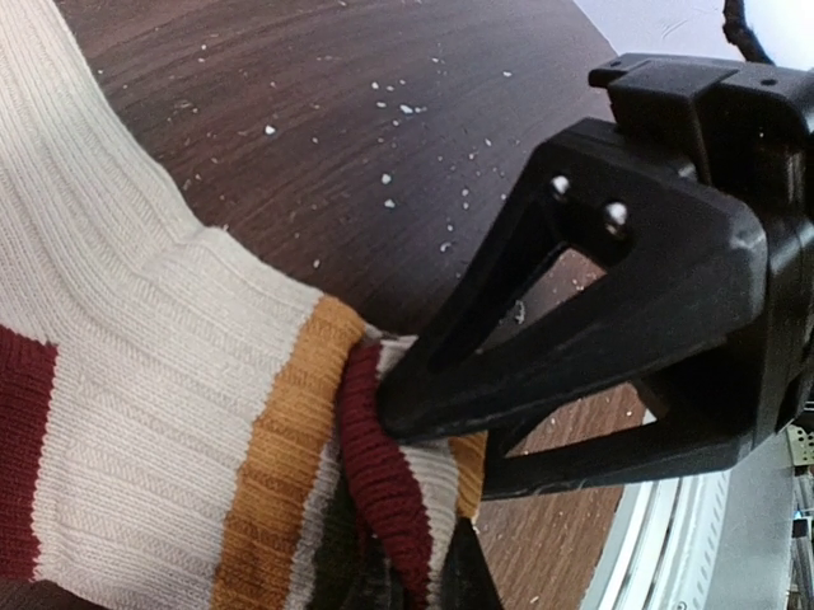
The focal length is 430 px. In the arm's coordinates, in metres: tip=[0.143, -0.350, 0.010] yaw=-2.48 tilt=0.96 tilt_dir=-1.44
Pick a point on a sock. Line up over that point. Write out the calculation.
Sock: pixel (173, 479)
Going straight down, the gripper lands at: (422, 535)
Gap right in the picture ≈ -0.056 m
Gap up in the picture ≈ 0.011 m
Picture right, in the arm's axes = (cos(yaw), sin(yaw)) = (cos(-2.48), sin(-2.48)) = (-0.789, -0.614)
Picture up, in the arm's axes = (-sin(yaw), cos(yaw)) = (0.614, -0.789)
Move = gap right · picture right + gap up · picture up = -0.056 · (-0.789, -0.614) + 0.011 · (0.614, -0.789) = (0.051, 0.026) m
New position = tip + move = (0.143, -0.350) + (0.051, 0.026) = (0.194, -0.324) m
Length of the move = √(0.051² + 0.026²) = 0.057 m
Already lined up (within 0.02 m)? 0.057 ≥ 0.02, so no
